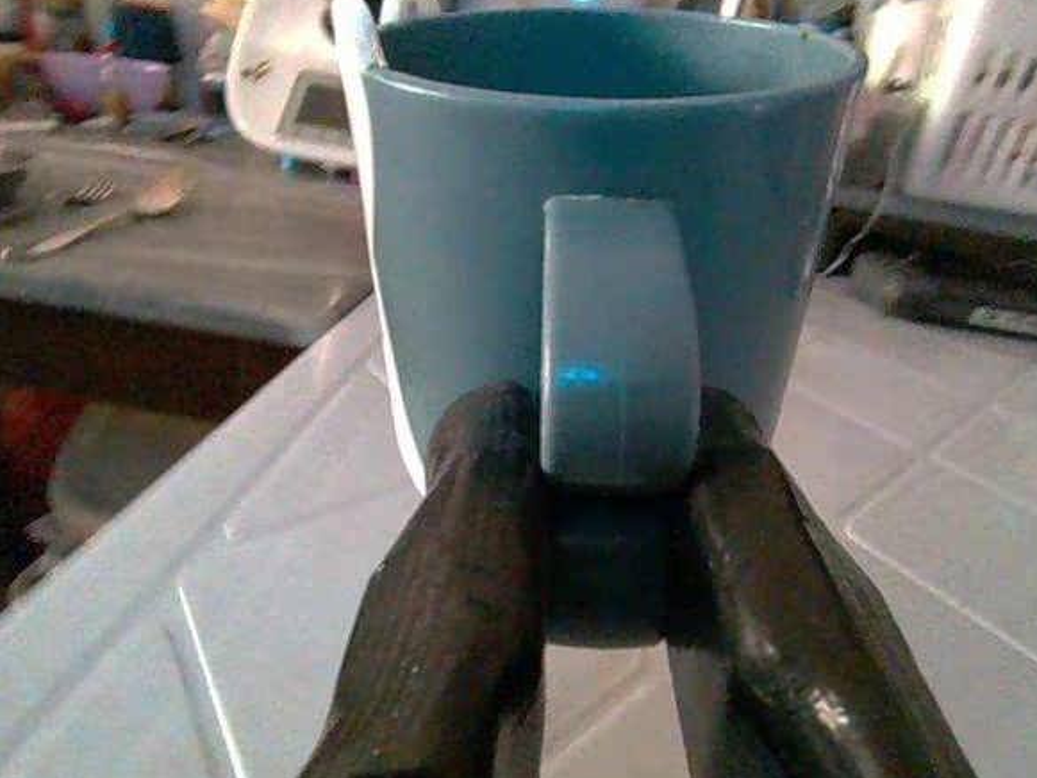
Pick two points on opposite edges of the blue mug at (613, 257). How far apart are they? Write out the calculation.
True size: about 7.1 cm
Endpoints: (368, 223), (810, 285)
Apparent size = sqrt((810 - 368)^2 + (285 - 223)^2) = 446 px
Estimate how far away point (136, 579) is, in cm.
18.9
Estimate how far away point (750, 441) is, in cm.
7.7
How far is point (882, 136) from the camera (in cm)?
63.8
